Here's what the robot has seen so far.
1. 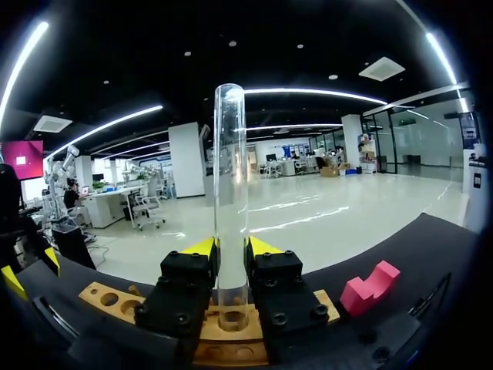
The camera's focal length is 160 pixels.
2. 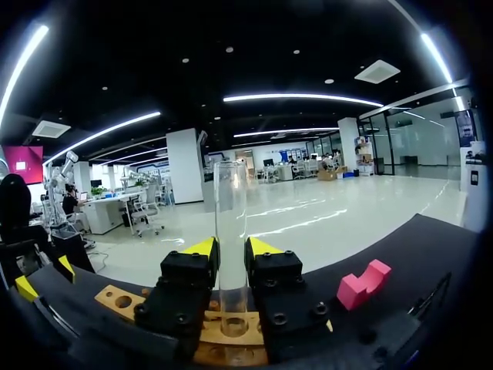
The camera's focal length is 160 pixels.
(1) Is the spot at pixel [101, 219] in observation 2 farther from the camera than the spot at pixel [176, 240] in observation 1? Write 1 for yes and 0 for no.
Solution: 1
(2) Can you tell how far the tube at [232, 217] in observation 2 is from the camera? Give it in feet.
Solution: 0.4ft.
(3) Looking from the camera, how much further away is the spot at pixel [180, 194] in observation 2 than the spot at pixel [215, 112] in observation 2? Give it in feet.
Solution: 2.2ft.
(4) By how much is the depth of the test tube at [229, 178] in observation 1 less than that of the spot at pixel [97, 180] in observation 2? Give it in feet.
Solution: 15.0ft.
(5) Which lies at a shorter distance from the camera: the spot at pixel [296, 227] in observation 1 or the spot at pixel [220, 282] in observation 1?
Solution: The spot at pixel [220, 282] in observation 1.
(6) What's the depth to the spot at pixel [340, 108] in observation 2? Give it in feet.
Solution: 14.0ft.
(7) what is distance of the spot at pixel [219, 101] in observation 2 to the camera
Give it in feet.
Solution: 12.1ft.
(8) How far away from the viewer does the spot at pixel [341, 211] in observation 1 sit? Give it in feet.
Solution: 7.6ft.
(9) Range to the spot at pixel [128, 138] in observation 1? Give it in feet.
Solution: 15.5ft.
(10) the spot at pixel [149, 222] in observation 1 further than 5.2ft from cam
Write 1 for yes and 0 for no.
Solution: 1
